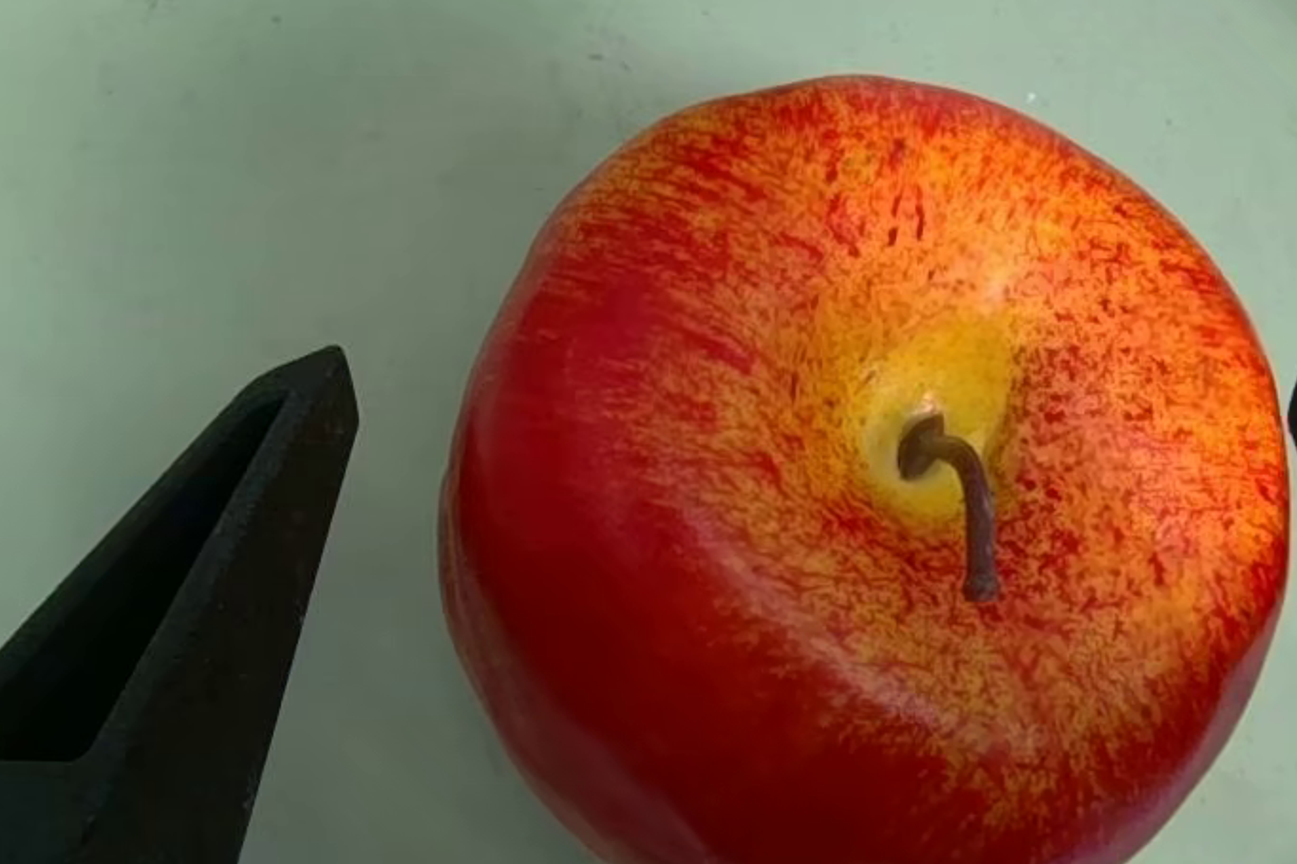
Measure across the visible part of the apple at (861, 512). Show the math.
Real span ≈ 6.8 cm
Edges: (482, 344), (1254, 687)
Apparent span = √((1254 - 482)² + (687 - 344)²) = 845 px
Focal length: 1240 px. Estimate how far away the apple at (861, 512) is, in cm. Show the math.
Depth = focal length · real span / apparent span = 1240 · 6.8 / 845 = 10.0 cm
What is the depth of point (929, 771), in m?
0.088
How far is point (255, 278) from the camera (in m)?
0.154
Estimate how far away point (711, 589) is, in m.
0.088
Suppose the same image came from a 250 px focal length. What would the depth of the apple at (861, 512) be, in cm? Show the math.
Depth = focal length · real span / apparent span = 250 · 6.8 / 845 = 2.0 cm
